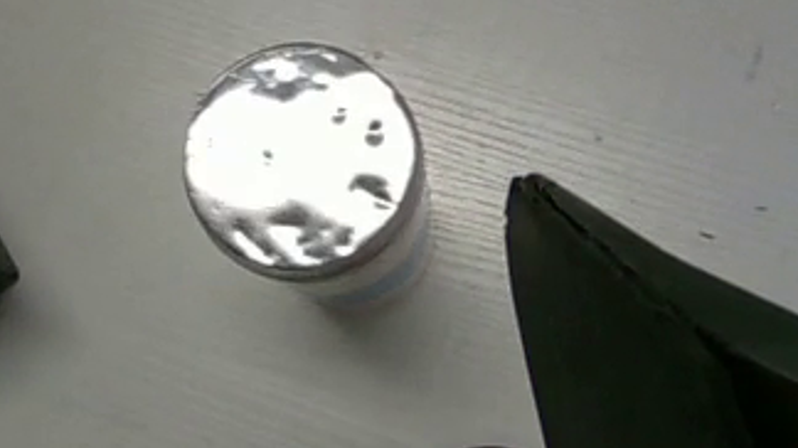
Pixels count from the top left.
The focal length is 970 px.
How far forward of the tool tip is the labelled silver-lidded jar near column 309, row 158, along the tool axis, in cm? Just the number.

5

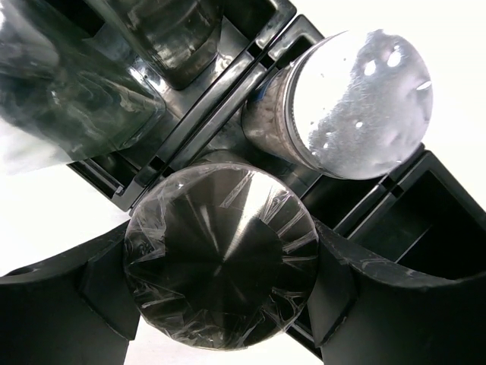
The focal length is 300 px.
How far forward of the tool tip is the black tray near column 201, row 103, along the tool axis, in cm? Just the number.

7

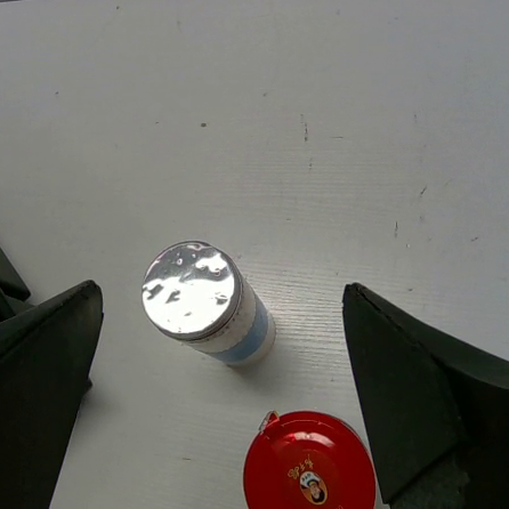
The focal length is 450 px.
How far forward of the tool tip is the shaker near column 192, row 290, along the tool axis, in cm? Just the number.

6

